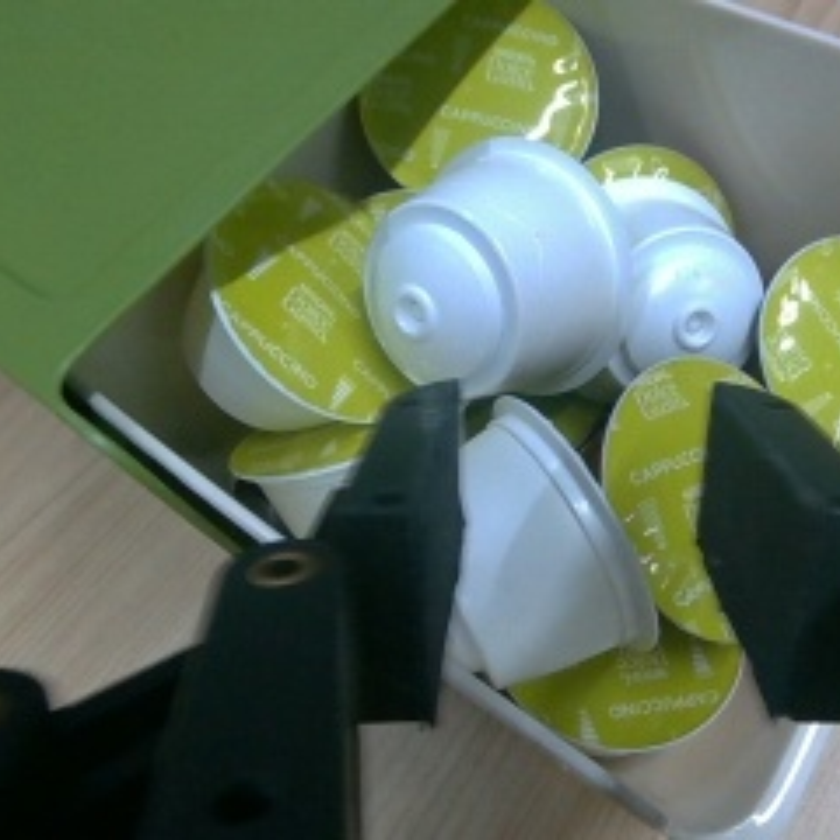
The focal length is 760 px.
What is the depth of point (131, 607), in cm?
22.6
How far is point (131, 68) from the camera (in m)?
0.144
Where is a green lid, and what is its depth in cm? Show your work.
Pixel: (491, 78)
Opposite edges: (360, 110), (591, 65)
Apparent span = √((591 − 360)² + (110 − 65)²) = 235 px
True span ≈ 5.2 cm
Distance = focal length × true span / apparent span = 760 × 5.2 / 235 = 16.8 cm
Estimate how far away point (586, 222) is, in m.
0.139
